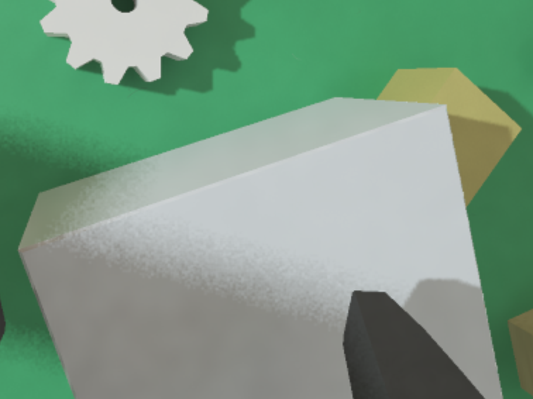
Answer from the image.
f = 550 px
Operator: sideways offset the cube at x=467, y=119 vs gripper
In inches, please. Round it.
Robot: 4 inches right.
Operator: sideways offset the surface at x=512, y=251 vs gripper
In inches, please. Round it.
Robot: 6 inches right.
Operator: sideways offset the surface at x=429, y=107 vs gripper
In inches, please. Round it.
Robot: 3 inches right.
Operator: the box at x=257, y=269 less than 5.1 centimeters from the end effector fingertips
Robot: Yes.
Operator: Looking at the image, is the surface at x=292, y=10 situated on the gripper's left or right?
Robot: Right.
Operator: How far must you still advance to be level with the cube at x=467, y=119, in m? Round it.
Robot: 0.08 meters.
